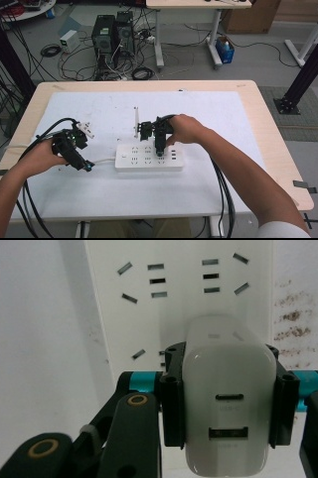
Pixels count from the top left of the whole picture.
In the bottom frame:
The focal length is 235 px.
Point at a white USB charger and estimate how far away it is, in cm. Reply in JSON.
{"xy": [227, 408], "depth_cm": 7.8}
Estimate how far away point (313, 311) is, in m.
0.146
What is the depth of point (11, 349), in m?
0.147
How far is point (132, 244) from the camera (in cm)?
10.5
